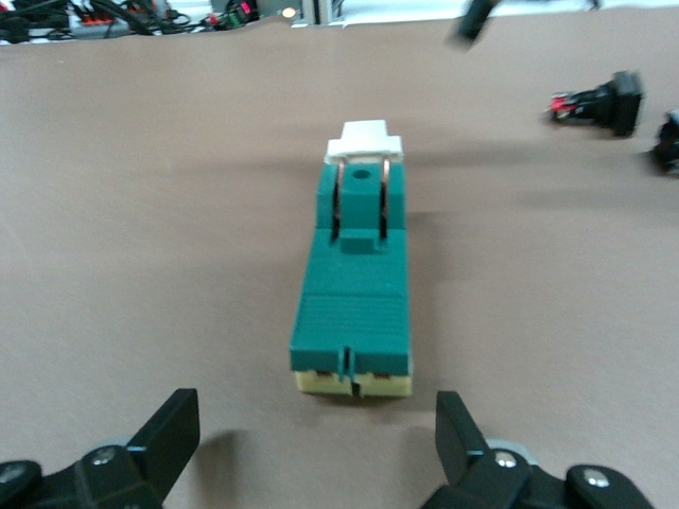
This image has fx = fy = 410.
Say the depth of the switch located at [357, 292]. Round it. 6 in.
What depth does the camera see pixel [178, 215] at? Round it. 10 in.
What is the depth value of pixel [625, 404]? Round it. 6 in.
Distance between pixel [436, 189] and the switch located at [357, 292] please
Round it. 5 in.
